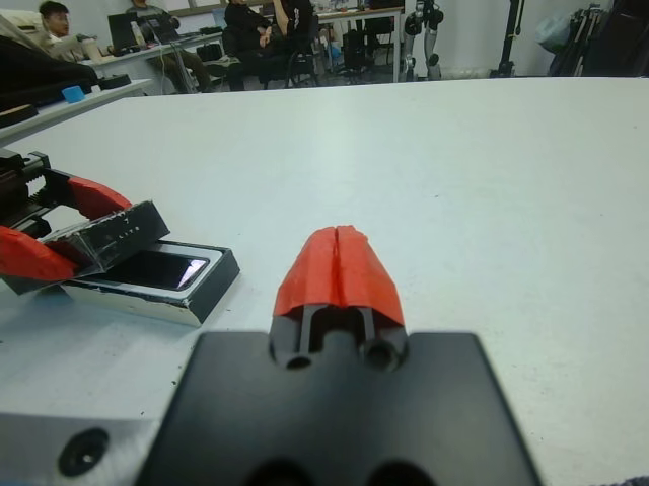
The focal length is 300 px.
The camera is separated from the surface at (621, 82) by 476 mm.
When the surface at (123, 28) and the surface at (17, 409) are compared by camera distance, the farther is the surface at (123, 28).
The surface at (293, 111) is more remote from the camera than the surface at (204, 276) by 350 mm.
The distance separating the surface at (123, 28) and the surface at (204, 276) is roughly 3366 mm.
